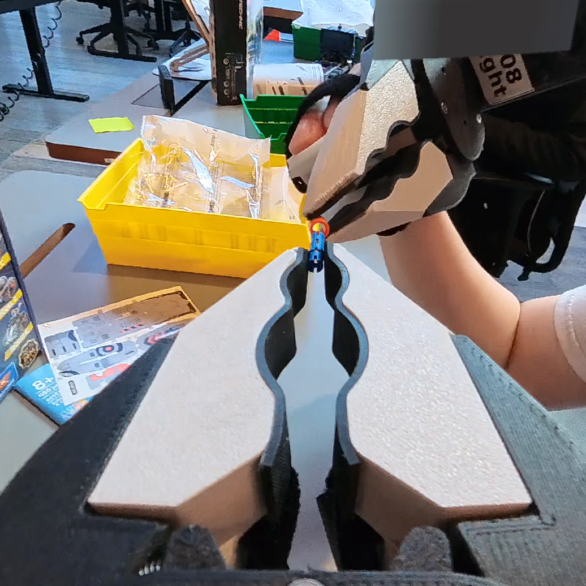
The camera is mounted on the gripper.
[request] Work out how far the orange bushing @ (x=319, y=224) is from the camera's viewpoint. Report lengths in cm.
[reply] About 17.0 centimeters
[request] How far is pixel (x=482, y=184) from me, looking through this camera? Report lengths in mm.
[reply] About 1092 millimeters
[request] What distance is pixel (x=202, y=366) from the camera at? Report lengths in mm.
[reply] About 90 millimeters
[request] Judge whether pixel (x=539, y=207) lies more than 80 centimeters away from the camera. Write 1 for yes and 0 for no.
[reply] 1
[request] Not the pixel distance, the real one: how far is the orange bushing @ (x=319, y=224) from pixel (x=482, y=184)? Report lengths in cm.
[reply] About 105.8 centimeters
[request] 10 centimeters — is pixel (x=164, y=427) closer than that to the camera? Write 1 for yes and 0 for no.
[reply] 1
